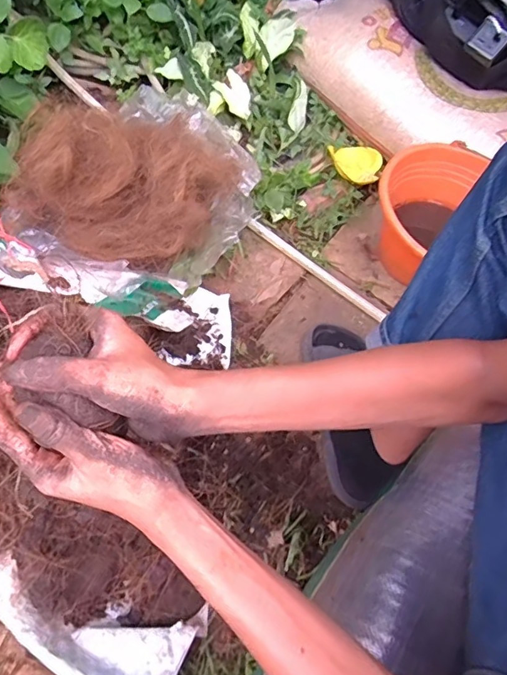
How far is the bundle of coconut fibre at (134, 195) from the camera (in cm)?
77.2
